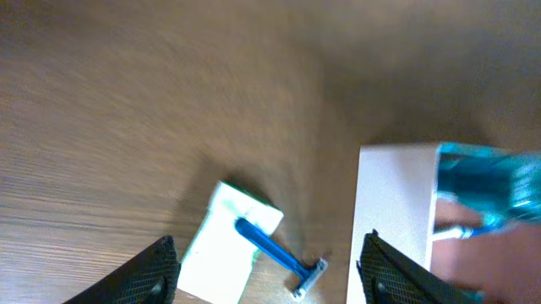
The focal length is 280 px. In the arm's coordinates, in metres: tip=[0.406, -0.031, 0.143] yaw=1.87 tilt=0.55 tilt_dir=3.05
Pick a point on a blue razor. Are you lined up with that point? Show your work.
Blue razor: at (252, 233)
Going straight down, the gripper lands at: (234, 203)
Offset right in the picture ≈ 0.012 m
Offset up in the picture ≈ -0.020 m
Picture right, in the arm's axes = (cos(yaw), sin(yaw)) = (cos(1.87), sin(1.87)) = (-0.295, 0.956)
Picture up, in the arm's axes = (-sin(yaw), cos(yaw)) = (-0.956, -0.295)
Move = offset right × picture right + offset up × picture up = 0.012 × (-0.295, 0.956) + (-0.020) × (-0.956, -0.295) = (0.016, 0.017) m
Goal = tip + move = (0.406, -0.031) + (0.016, 0.017) = (0.422, -0.014) m
Distance to move = √(0.016² + 0.017²) = 0.023 m
Lined up (within 0.02 m)? 0.023 ≥ 0.02, so no
